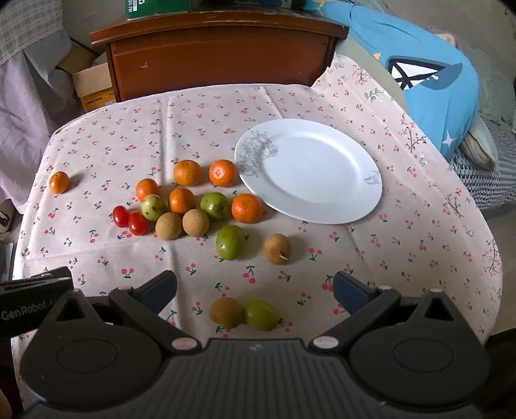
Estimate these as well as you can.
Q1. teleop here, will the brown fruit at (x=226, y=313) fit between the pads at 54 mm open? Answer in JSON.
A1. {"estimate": true}

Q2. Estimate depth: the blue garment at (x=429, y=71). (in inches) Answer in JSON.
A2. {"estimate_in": 9}

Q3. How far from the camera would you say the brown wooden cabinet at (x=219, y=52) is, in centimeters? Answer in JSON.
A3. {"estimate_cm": 38}

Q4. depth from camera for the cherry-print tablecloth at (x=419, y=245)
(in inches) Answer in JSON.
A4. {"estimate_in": 10}

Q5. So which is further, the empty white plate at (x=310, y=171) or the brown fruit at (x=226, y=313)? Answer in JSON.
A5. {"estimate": "empty white plate"}

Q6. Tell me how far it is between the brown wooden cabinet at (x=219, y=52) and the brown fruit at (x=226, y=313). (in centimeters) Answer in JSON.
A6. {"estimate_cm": 44}

